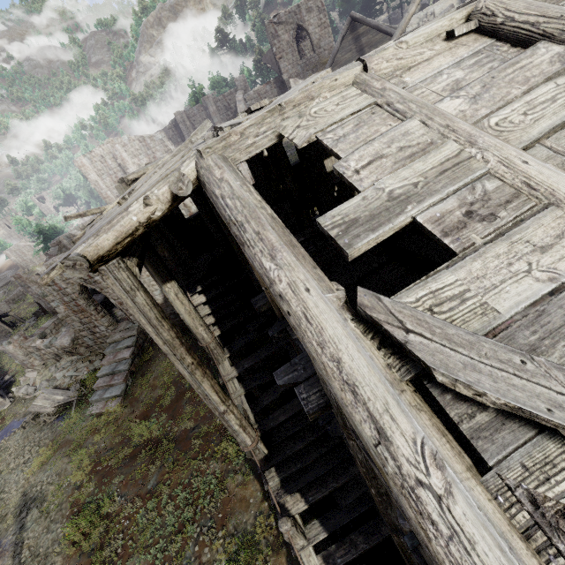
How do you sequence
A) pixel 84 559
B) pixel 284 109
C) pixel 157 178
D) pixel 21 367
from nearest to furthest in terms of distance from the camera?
pixel 284 109, pixel 157 178, pixel 84 559, pixel 21 367

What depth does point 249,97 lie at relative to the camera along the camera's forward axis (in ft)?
107

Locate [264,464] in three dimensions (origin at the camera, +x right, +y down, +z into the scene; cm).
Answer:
(-45, 454, 704)

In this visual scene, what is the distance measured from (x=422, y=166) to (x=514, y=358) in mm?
2141

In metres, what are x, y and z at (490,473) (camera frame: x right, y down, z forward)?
(1.31, 1.20, 1.78)

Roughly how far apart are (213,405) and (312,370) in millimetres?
2862

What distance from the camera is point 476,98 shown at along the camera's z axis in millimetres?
3393

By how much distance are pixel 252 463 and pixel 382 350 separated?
33.7 ft

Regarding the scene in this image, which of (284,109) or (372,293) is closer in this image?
(372,293)

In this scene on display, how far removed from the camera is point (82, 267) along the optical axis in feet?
13.0

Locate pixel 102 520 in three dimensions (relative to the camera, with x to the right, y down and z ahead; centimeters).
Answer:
(-660, 874, 1038)

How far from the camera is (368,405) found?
2.04 m

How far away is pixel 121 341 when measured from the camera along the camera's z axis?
1923cm

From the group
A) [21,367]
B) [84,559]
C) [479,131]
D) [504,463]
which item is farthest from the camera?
[21,367]

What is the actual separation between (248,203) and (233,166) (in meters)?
0.88

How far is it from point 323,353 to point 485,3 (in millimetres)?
5423

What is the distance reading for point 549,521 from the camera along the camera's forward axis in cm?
162

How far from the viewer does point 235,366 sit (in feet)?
26.8

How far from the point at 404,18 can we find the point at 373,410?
21.5 meters

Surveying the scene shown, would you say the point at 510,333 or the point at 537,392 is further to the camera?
the point at 510,333

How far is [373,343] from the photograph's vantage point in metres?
2.29

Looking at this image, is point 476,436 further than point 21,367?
No

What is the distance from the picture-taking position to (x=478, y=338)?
206 centimetres
